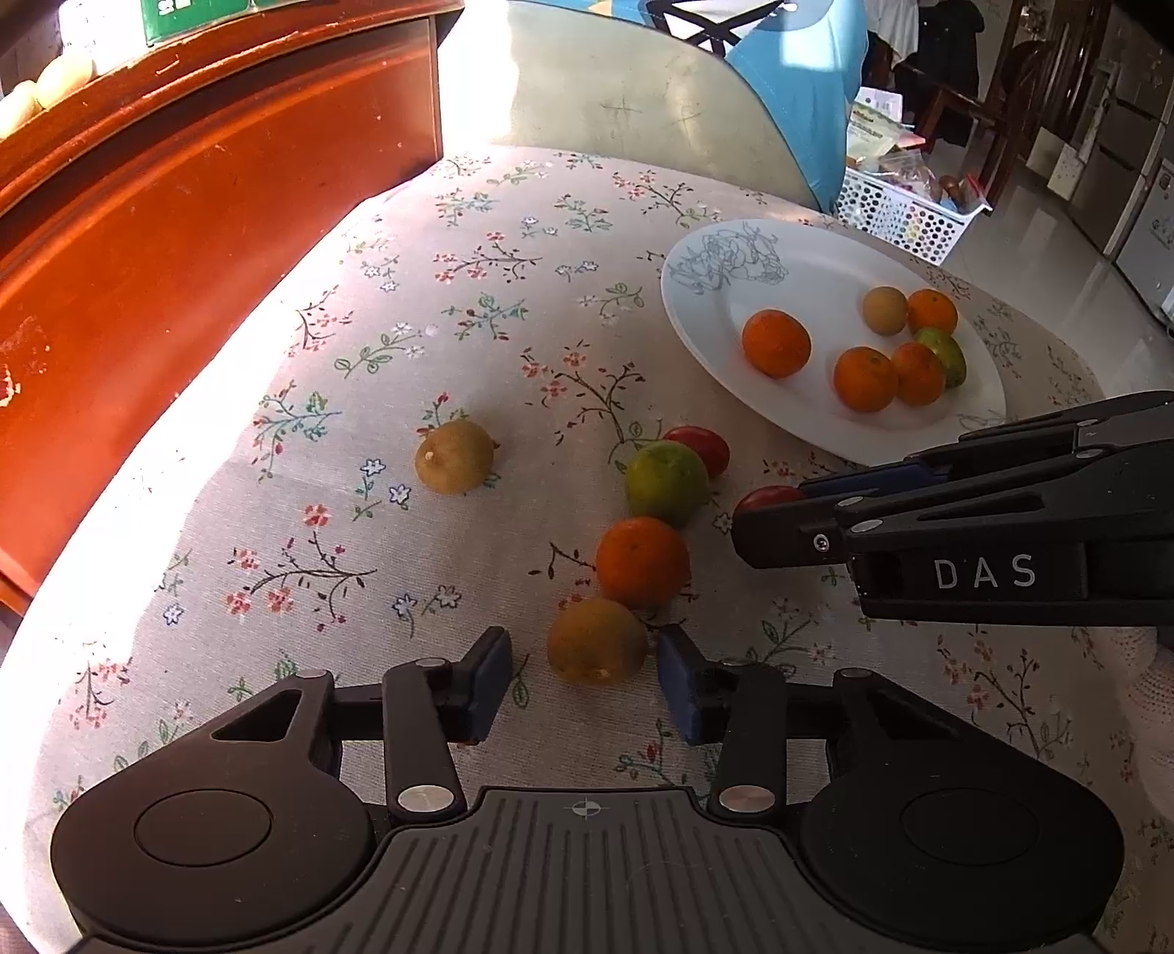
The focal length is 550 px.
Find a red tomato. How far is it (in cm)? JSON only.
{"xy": [711, 448], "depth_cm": 20.2}
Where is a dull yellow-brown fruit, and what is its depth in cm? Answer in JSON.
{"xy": [454, 459], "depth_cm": 18.3}
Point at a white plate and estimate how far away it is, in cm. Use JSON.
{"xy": [727, 269], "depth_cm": 27.9}
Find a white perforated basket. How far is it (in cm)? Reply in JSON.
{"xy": [882, 210], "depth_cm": 97.8}
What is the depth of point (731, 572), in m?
0.19
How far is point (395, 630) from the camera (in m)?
0.17
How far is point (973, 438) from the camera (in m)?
0.14
